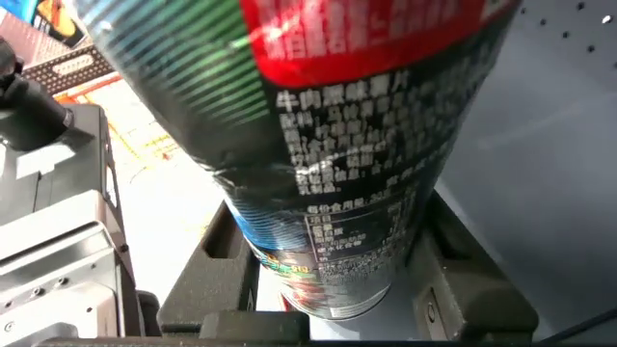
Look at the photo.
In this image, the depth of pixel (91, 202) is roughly 15 in.
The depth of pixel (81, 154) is 17 in.
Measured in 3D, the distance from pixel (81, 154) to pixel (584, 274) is 21 in.
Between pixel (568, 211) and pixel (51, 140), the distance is 23 in.
